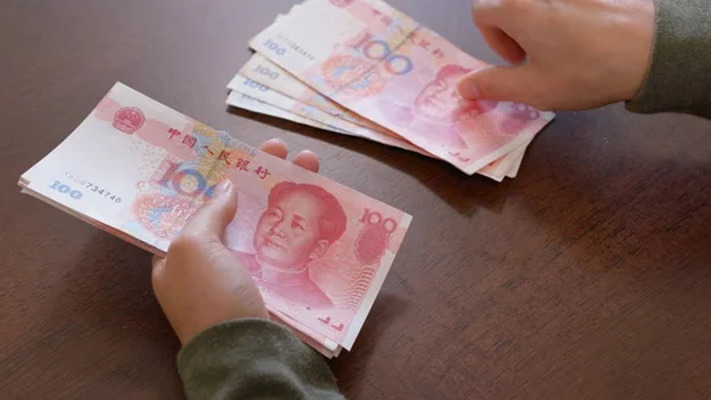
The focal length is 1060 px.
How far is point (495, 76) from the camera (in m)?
0.49
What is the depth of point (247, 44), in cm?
51.7
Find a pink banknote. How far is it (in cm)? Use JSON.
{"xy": [268, 228], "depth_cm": 45.1}
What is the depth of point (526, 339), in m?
0.43
